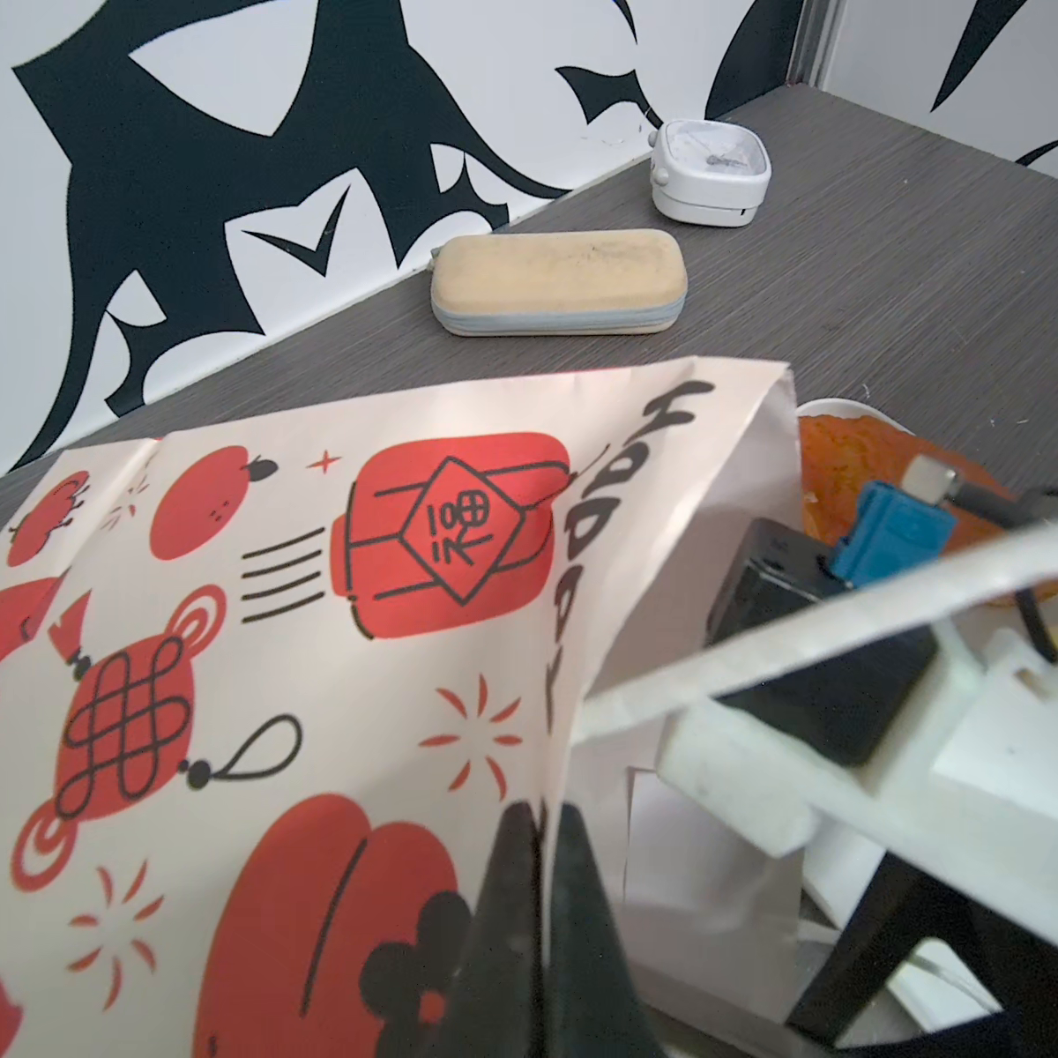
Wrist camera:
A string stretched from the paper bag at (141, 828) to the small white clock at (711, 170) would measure 51.5 cm.
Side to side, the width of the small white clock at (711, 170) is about 9.4 cm.
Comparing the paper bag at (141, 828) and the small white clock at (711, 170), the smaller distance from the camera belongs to the paper bag.
